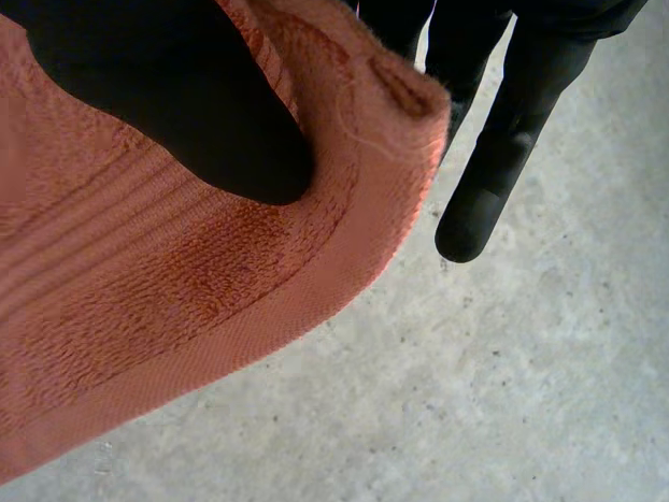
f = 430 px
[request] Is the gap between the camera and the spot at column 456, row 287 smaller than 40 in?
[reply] yep
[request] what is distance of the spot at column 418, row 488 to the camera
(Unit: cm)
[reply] 61.3 cm
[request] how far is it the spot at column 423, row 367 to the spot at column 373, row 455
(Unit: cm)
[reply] 14.4 cm
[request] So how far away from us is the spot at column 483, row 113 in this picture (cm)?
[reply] 75.2 cm
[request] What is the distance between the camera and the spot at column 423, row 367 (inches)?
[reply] 25.2 in
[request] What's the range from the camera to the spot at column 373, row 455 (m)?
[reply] 0.592 m
